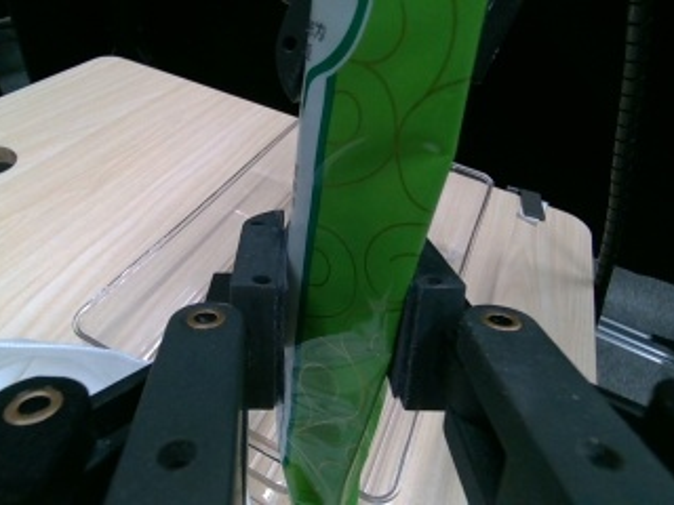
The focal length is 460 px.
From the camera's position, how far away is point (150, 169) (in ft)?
1.348

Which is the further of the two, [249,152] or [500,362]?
[249,152]

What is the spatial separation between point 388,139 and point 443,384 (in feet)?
0.157

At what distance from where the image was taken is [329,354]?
88mm

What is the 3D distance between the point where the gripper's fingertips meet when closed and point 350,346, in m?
0.030

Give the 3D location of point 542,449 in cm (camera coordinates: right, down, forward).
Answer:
(2.3, 2.2, 5.3)

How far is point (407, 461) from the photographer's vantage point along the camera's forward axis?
26.6cm

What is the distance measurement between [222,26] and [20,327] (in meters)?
1.025

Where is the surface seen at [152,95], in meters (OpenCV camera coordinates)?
(-0.212, -0.181, 0.507)

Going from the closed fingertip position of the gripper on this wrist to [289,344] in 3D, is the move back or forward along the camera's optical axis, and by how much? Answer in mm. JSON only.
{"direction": "back", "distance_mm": 24}

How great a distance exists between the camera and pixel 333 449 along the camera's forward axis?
9.8 cm

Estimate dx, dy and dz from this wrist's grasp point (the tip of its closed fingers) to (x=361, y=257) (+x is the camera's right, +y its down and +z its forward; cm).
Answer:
(0.4, -0.1, -3.4)

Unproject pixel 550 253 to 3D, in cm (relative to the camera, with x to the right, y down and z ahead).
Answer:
(19.1, 0.1, 42.8)

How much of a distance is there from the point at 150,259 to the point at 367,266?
0.293m

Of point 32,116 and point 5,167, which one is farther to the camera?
point 32,116

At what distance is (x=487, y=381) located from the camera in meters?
0.068

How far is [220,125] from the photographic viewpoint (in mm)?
486

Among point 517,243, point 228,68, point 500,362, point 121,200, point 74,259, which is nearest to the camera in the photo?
point 500,362

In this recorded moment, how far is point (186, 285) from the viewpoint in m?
0.323

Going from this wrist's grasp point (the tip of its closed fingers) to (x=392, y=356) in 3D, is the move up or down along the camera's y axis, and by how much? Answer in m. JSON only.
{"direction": "down", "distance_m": 0.018}

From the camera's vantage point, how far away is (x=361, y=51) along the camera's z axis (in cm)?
6.2

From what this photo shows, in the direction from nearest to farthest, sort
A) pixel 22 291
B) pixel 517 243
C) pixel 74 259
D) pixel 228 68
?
pixel 22 291 < pixel 74 259 < pixel 517 243 < pixel 228 68

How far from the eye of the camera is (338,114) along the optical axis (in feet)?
0.219

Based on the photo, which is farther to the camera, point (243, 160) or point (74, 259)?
point (243, 160)

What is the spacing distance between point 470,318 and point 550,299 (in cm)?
34.1

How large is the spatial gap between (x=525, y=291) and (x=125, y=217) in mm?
331
